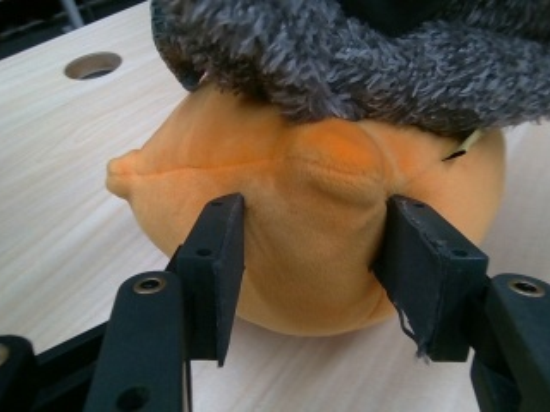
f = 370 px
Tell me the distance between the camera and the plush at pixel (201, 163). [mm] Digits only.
108
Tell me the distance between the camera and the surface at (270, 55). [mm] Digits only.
94
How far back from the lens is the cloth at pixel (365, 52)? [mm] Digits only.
97
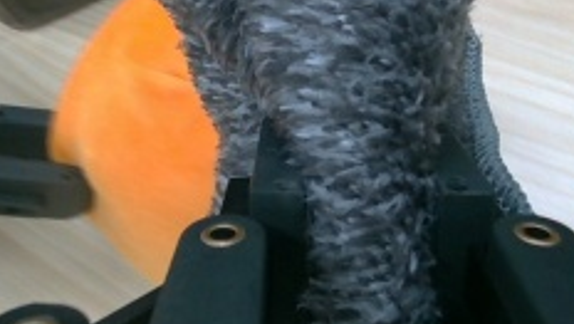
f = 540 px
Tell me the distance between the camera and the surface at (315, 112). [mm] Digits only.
77
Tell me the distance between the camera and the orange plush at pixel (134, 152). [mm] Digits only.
170
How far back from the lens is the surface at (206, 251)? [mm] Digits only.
69
